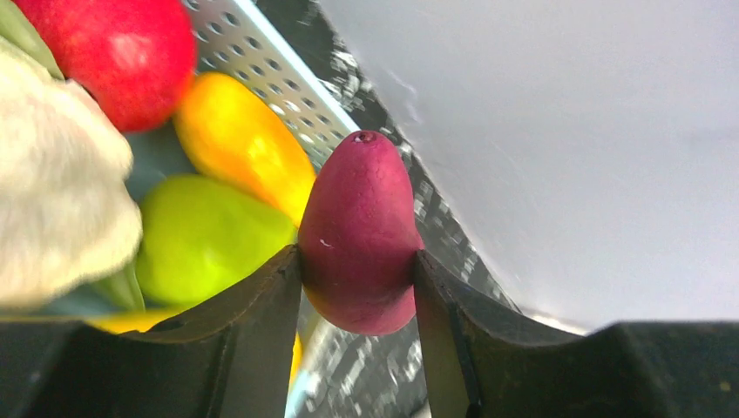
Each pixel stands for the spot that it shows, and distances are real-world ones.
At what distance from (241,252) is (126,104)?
0.088m

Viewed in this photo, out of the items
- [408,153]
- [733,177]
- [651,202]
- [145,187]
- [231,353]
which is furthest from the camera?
[408,153]

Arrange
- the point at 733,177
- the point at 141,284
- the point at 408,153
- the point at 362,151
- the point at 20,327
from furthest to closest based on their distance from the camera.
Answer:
the point at 408,153 → the point at 733,177 → the point at 141,284 → the point at 362,151 → the point at 20,327

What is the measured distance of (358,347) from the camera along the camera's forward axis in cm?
38.2

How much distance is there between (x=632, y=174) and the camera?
0.303m

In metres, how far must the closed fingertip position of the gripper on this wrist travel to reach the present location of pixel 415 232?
0.028

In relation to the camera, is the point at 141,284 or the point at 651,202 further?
the point at 651,202

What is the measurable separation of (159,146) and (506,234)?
40.3cm

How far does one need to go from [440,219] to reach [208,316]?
0.410m

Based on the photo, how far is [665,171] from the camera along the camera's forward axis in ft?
0.940

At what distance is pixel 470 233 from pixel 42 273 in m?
0.467

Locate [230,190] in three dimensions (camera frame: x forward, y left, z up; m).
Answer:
(0.208, 0.073, 0.012)

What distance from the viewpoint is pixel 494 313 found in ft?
0.274

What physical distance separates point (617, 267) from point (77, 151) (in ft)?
1.639

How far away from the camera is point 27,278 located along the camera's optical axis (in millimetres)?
128

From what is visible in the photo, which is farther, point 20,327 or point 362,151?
point 362,151

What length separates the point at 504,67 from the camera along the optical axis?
0.276 metres

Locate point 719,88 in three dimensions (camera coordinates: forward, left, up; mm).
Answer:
(221, -212, 74)

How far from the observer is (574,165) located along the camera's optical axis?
12.68 inches

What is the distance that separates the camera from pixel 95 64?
142 mm

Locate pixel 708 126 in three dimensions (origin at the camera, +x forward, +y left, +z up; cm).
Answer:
(24.3, -22.5, 5.6)

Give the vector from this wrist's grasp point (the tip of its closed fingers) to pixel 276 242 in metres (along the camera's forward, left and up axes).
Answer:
(0.072, 0.048, 0.000)

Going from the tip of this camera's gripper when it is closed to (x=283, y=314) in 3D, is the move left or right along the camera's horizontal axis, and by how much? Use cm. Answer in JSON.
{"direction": "left", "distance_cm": 2.1}

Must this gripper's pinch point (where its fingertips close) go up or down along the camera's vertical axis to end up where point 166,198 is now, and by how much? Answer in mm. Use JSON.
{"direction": "up", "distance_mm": 25}

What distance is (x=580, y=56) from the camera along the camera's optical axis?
24.3 cm

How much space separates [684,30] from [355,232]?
226 mm

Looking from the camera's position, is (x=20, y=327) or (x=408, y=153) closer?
(x=20, y=327)
